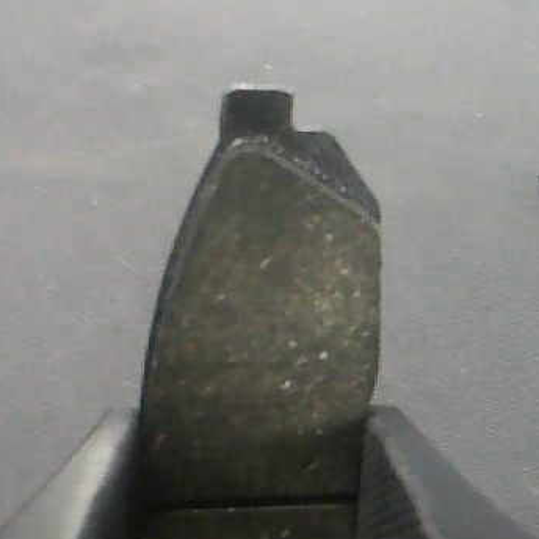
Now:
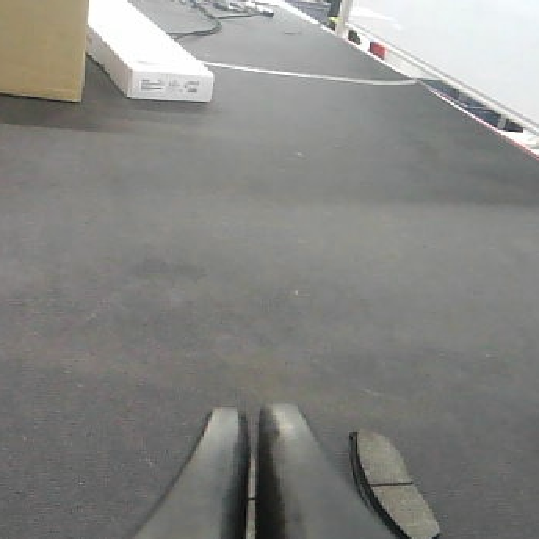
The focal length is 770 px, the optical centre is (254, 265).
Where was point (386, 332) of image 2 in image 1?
[367, 101]
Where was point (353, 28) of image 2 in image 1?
out of view
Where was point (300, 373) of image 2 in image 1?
hidden
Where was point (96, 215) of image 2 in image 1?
[40, 0]
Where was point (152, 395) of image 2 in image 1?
[117, 191]
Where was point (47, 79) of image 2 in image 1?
out of view
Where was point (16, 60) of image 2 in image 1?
out of view
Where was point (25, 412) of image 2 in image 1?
out of view
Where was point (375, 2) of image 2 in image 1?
out of view
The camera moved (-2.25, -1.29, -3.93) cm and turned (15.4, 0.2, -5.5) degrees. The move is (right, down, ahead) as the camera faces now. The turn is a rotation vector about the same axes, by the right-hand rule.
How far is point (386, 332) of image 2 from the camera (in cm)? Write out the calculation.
In image 1: (367, 101)
Lens distortion: small
Without the rotation = (367, 101) rotated by (-15.4, -0.2, 5.5) degrees = (367, 321)
Disparity in x = 367 - 386 = -19 px
Pixels from centre = 367 - 254 = 113 px
Depth = (focal length × move right - pixels from centre × move ahead) / disparity = (770 × (-2.25) - 113 × (-3.93)) / (-19) = (-1732.5 - (-444.09)) / (-19) = -1288.41 / (-19) = 67.8 cm
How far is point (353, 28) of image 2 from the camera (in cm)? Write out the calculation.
In image 1: out of view, so can't triangulate
Estimated depth ≈ 210.4 cm
